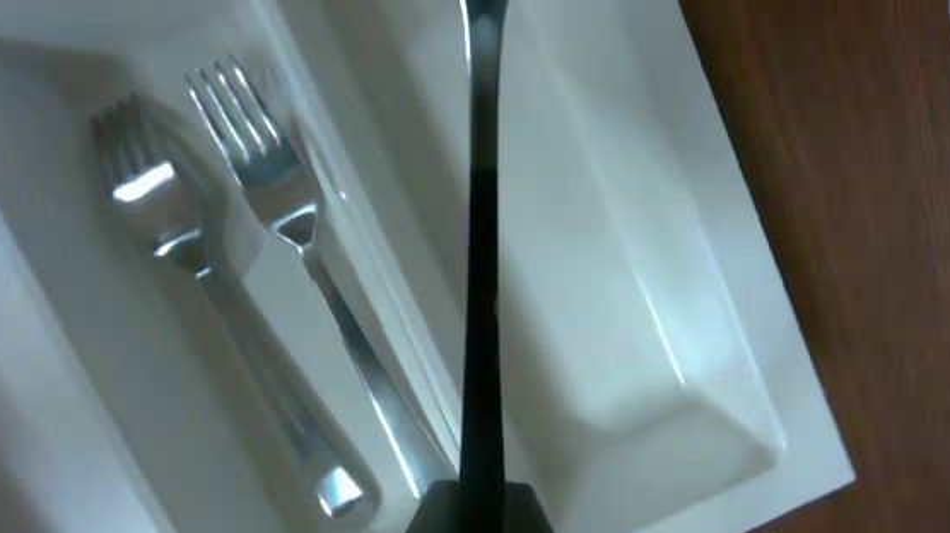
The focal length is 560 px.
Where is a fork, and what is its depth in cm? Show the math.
Pixel: (149, 193)
Endpoints: (103, 111), (346, 527)
Size in pixels = √((346 − 103)² + (527 − 111)²) = 482 px
True size ≈ 18.9 cm
Distance from the camera = focal length × true size / size in pixels = 560 × 18.9 / 482 = 22.0 cm
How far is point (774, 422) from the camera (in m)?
0.192
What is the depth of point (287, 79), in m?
0.208
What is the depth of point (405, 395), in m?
0.229
